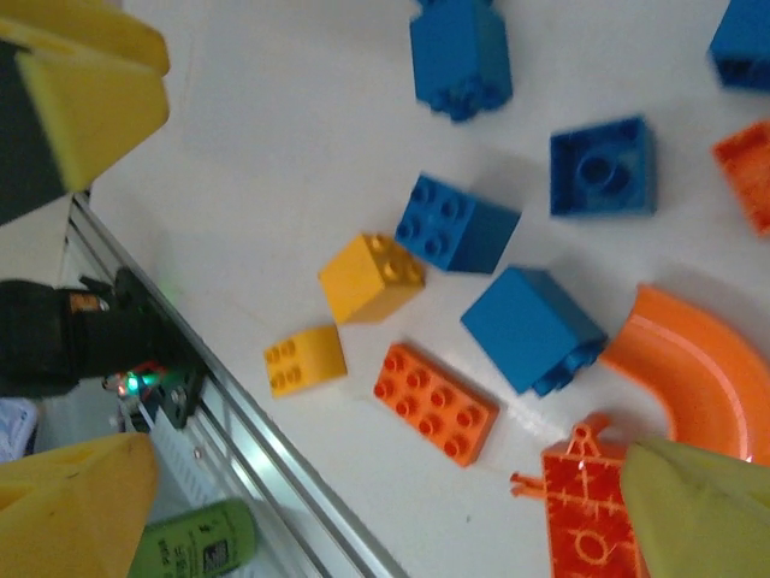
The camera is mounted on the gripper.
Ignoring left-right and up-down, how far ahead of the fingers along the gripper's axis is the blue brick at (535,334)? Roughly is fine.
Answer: 3 in.
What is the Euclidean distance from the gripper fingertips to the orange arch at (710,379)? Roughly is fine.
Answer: 5 in.
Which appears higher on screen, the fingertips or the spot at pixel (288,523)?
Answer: The fingertips.
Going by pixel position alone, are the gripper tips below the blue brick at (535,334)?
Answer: Yes.
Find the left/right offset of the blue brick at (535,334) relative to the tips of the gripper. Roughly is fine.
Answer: 2 in to the right.
